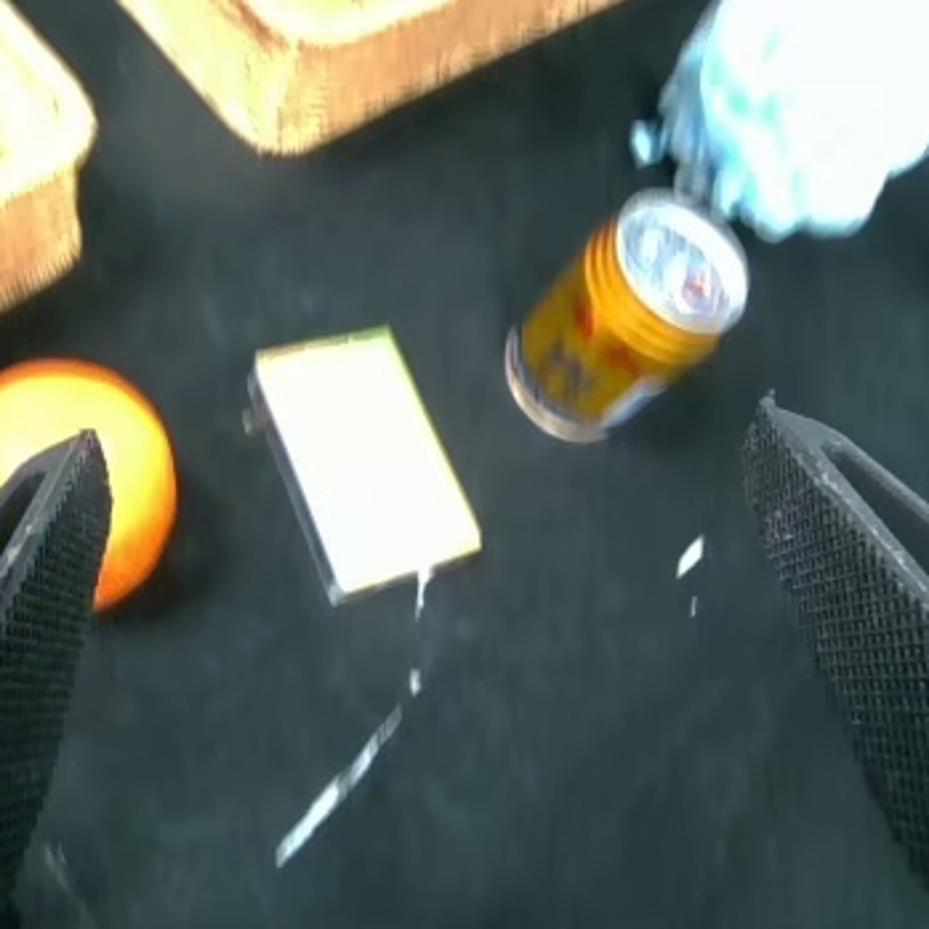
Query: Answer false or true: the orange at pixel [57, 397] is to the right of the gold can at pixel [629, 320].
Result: false
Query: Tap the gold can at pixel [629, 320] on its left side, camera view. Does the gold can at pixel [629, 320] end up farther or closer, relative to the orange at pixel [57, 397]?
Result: farther
